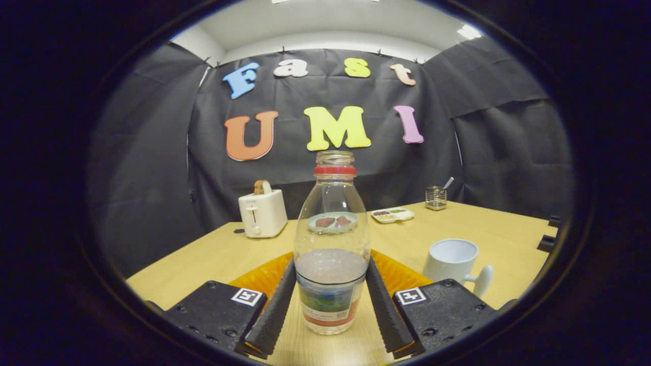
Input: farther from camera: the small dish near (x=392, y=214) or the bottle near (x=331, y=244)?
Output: The small dish
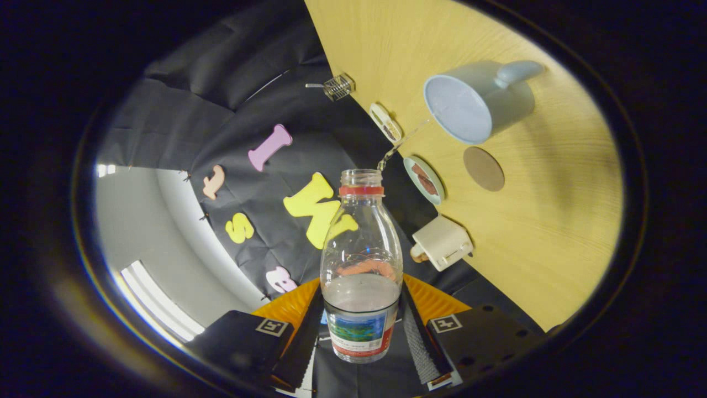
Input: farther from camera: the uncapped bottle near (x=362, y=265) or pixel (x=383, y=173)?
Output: Pixel (x=383, y=173)
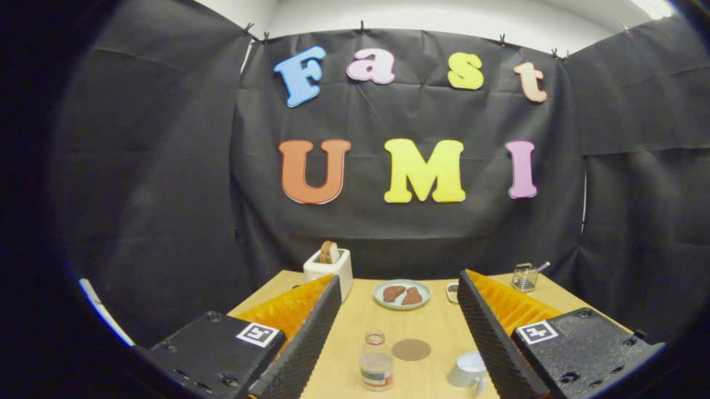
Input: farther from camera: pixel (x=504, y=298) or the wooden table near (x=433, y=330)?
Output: The wooden table near (x=433, y=330)
